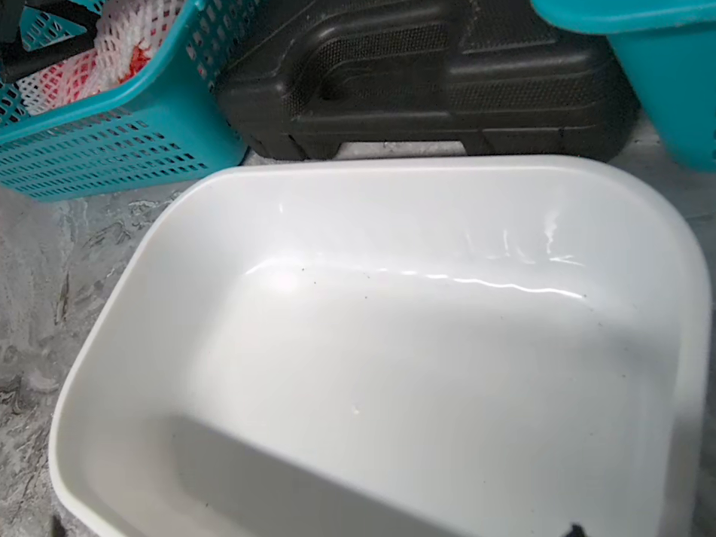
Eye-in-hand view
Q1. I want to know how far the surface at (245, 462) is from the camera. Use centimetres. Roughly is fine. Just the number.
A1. 25

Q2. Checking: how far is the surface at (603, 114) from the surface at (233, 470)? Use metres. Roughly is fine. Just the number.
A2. 0.23

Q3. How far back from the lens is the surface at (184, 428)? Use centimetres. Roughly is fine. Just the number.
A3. 27

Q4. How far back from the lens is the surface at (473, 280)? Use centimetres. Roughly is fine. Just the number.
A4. 23

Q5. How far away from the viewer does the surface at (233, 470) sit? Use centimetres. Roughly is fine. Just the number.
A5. 25

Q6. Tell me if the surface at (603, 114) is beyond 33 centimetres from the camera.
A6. no

